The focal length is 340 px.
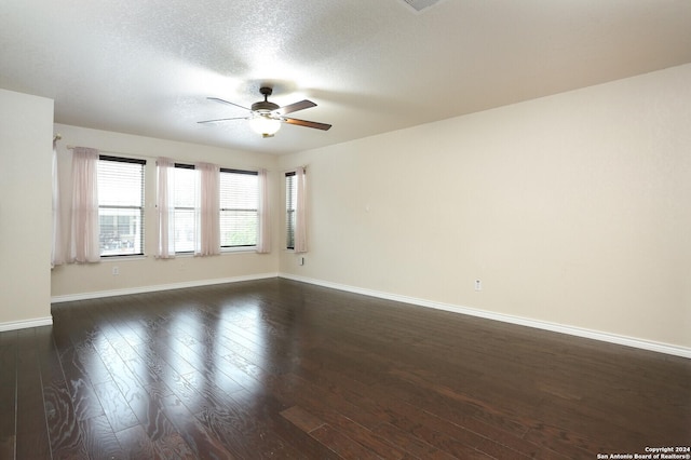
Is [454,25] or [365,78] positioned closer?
[454,25]

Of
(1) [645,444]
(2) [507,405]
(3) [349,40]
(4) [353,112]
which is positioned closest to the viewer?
(1) [645,444]

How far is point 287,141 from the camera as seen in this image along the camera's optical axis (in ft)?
19.6

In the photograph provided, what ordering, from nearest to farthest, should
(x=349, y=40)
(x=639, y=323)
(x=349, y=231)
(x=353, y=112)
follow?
(x=349, y=40) → (x=639, y=323) → (x=353, y=112) → (x=349, y=231)

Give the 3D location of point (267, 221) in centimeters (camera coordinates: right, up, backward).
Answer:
(-163, 17, -706)

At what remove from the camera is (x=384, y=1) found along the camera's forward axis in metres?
2.17

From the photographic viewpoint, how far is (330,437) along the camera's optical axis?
1859 millimetres

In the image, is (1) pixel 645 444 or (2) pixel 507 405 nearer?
(1) pixel 645 444

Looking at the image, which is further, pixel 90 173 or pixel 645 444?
pixel 90 173

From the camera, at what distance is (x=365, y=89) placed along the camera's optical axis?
11.7ft

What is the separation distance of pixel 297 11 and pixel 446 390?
281 cm

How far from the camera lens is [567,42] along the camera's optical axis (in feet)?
8.63

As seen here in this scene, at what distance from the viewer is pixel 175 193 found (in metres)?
5.91

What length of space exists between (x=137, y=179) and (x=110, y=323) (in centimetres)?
264

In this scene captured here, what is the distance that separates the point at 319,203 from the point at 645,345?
195 inches

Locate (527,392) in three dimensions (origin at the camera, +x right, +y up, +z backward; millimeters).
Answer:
(1284, -1147, -2391)

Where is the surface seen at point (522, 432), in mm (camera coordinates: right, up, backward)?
(1003, -1151, -1925)

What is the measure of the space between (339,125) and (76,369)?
403cm

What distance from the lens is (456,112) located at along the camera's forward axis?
4.35 meters

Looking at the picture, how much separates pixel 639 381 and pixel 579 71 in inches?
105

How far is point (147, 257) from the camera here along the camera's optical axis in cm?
566

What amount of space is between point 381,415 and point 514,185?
312 cm

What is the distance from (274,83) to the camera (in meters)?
3.42
